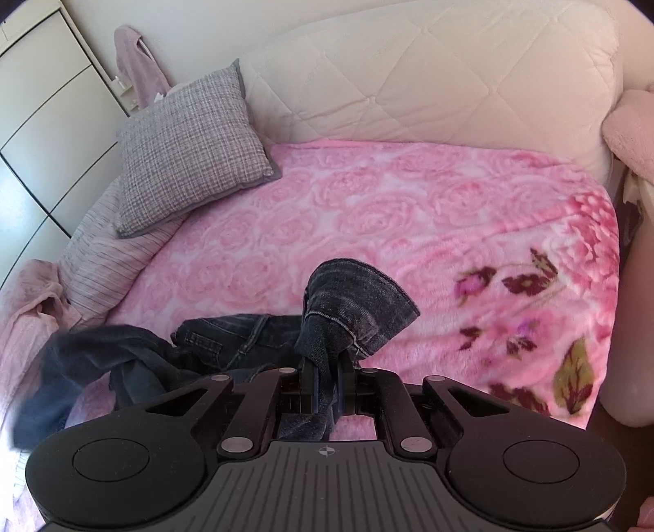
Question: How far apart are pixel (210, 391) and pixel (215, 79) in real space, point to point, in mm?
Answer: 807 mm

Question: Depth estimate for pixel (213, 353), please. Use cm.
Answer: 33.6 cm

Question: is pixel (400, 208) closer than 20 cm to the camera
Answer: no

